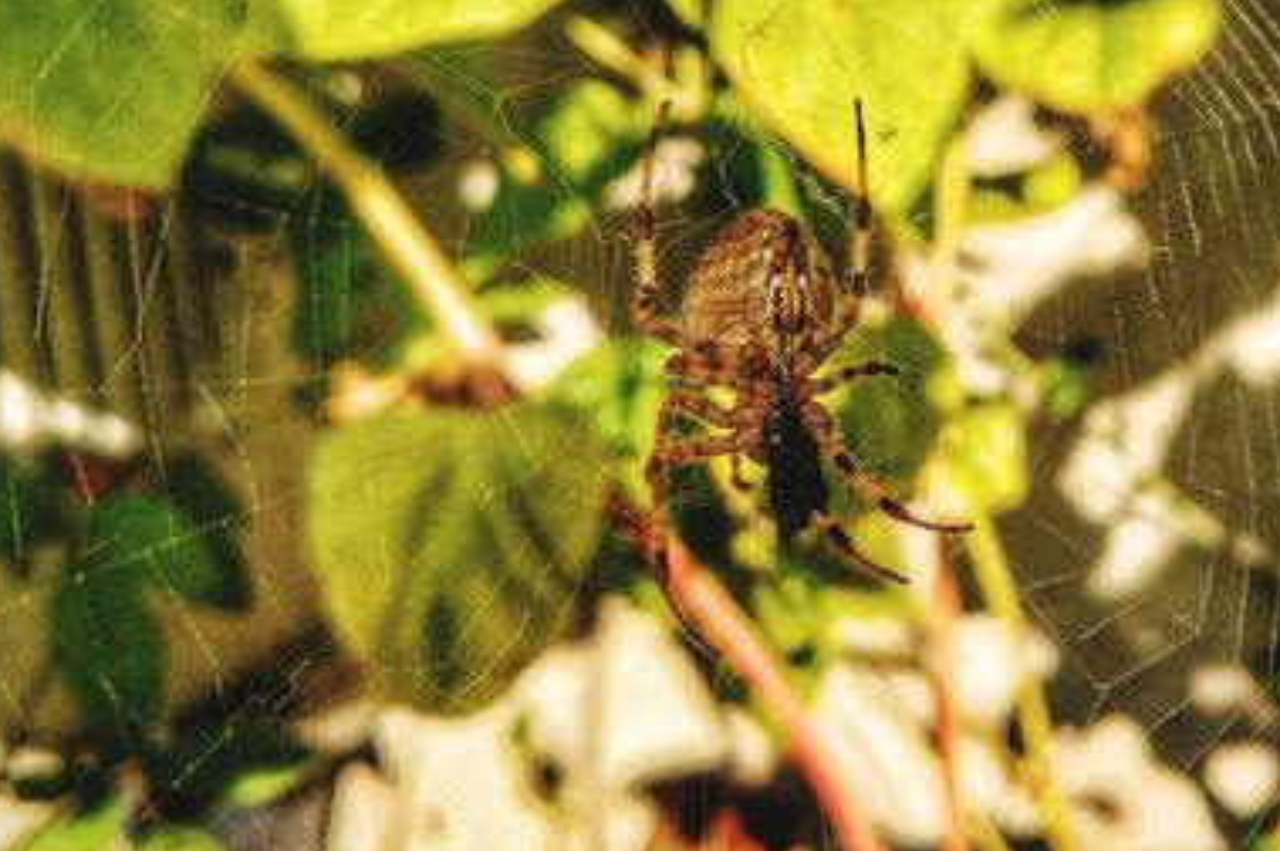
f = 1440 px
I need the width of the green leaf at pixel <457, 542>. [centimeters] ~2.2 cm
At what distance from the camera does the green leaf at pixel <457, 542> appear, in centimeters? ~9.9 cm
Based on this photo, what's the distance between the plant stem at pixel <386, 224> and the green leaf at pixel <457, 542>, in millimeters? ~22 mm
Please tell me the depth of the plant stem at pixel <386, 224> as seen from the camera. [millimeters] ~93 mm
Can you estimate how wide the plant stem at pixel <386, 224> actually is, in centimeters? ~0.3 cm
